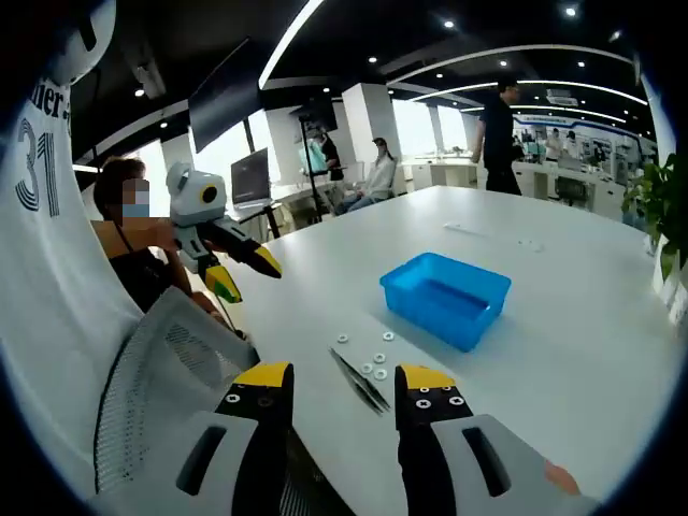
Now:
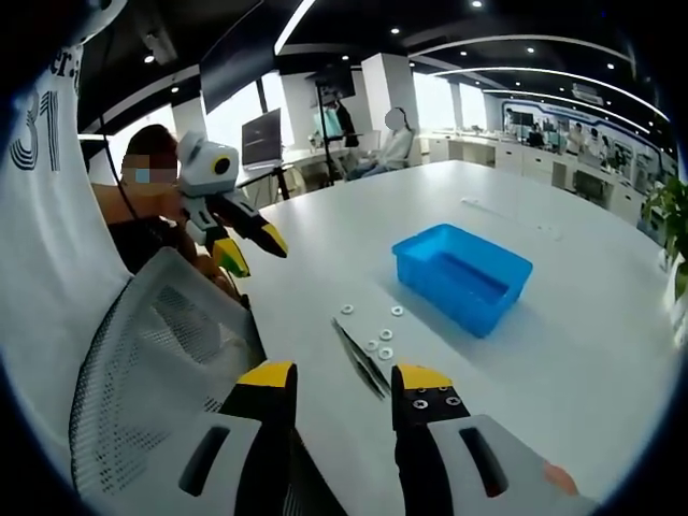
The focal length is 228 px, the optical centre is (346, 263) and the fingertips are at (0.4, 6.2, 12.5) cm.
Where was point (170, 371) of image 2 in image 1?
[183, 398]
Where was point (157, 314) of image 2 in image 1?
[167, 347]
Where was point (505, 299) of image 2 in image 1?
[487, 314]
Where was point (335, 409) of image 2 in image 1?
[339, 425]
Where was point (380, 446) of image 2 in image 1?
[381, 454]
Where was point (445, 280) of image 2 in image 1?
[430, 303]
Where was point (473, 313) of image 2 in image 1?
[458, 330]
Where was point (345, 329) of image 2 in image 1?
[342, 356]
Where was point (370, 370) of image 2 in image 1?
[367, 390]
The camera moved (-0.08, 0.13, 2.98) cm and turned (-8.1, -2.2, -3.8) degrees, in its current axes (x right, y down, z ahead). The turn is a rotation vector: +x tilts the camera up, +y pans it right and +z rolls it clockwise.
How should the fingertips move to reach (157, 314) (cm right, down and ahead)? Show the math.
Same point in image 1: (167, 347)
Lens distortion: noticeable, but triangulation still works here
With the camera's turn undone = (167, 347) rotated by (8.1, 2.2, 3.8) degrees = (183, 299)
Disparity in x = 183 − 157 = 26 px
Pixels from centre = 183 − 346 = -163 px
Depth = (focal length × move right − pixels from centre × move ahead) ÷ disparity = (228 × (-0.08) − (-163) × 2.98) ÷ 26 = (-18.24 − (-485.74)) ÷ 26 = 467.5 ÷ 26 = 18.0 cm
Right of the camera ≈ -20.7 cm
Down from the camera ≈ 5.6 cm
From the fingertips = (right, down, depth) − fingertips = (-20.7, 5.6, 18.0) − (0.4, 6.2, 12.5) = (-21.1, -0.6, 5.5) cm
If I closed now, would that point be between the fingertips? no
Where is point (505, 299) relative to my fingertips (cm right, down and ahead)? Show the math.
Same point in image 1: (487, 314)
Lens distortion: too large to triangulate
Estimated depth ≈ 18.9 cm
Right of the camera ≈ 16.3 cm
Down from the camera ≈ 3.7 cm
From the fingertips = (right, down, depth) − fingertips = (16.3, 3.7, 18.9) − (0.4, 6.2, 12.5) = (15.9, -2.5, 6.4) cm
If I closed now, would that point be between the fingertips? no
